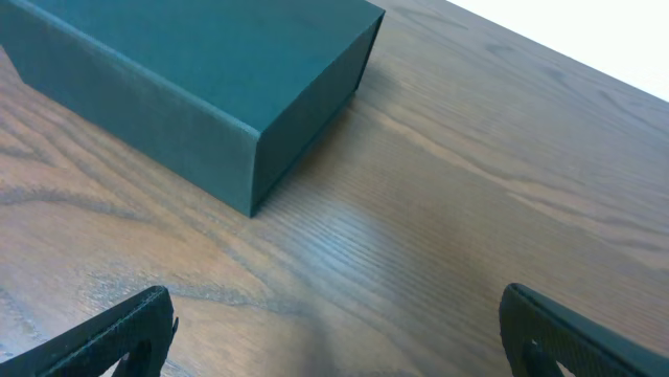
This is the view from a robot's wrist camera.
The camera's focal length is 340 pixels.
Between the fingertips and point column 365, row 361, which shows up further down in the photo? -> point column 365, row 361
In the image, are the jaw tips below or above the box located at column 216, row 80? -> below
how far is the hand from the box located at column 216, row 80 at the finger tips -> 13.9 cm
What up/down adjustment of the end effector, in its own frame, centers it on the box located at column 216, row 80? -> up by 4.8 cm
